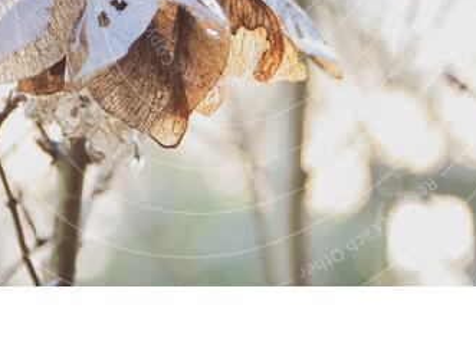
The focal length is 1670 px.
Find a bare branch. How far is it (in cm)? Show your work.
Location: (6, 184)
Endpoints: (7, 95), (35, 284)
Span in pixels = √((35 − 7)² + (284 − 95)²) = 191 px
True span ≈ 3.9 cm
Depth = focal length × true span / span in pixels = 1670 × 3.9 / 191 = 34.1 cm
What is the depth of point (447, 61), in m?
0.419
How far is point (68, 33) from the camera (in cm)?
22.7
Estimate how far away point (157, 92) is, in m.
0.231
